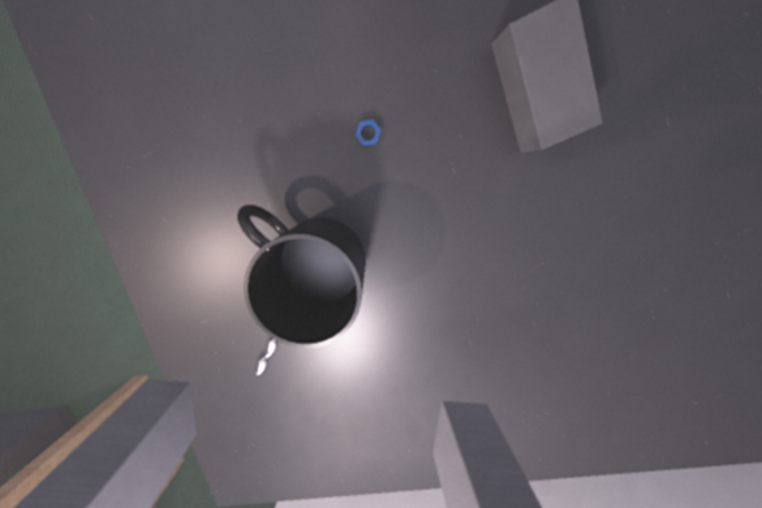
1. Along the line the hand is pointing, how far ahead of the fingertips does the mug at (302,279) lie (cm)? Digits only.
24.5
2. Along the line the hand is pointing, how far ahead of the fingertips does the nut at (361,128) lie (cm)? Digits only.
23.7
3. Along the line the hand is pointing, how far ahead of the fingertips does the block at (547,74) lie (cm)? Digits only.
20.1
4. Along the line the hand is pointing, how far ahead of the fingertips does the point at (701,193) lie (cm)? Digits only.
23.6
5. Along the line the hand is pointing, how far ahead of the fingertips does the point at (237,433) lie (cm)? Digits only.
25.0
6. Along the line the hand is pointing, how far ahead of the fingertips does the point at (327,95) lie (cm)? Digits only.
24.9
